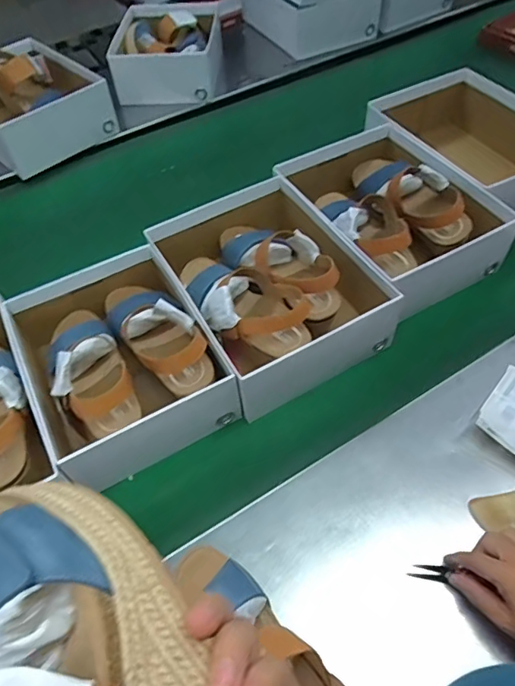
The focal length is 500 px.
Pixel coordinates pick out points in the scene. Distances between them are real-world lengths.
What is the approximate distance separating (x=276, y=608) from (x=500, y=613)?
0.212 m

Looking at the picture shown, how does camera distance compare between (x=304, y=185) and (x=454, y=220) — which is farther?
(x=304, y=185)

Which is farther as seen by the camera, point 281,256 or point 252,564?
point 281,256

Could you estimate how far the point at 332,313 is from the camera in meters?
0.640

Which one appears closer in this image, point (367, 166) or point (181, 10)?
point (367, 166)

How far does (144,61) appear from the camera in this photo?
1075 millimetres

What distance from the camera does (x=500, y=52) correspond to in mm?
1297

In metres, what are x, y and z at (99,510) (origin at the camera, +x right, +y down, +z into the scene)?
(-0.081, 0.086, 0.253)

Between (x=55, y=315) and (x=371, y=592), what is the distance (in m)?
0.545

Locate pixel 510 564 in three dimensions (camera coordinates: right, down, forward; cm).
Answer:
(23.4, 20.6, 46.0)

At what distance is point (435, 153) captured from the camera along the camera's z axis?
793mm

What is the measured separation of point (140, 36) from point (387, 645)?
1320 mm

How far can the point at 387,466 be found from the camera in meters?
0.591

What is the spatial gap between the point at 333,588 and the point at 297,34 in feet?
4.209

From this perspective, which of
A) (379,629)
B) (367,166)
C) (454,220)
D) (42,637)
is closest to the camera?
(42,637)

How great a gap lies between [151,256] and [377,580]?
507 mm

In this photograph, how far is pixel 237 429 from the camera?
25.53 inches

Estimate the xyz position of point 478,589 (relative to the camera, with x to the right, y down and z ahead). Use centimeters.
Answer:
(21.2, 23.6, 47.5)

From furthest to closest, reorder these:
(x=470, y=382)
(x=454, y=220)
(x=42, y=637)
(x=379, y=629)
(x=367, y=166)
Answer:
(x=367, y=166) → (x=454, y=220) → (x=470, y=382) → (x=379, y=629) → (x=42, y=637)

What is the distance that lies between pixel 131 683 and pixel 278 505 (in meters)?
0.369

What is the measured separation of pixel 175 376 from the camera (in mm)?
605

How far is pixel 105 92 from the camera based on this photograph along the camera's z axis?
100.4cm

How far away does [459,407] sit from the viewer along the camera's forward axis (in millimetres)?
627
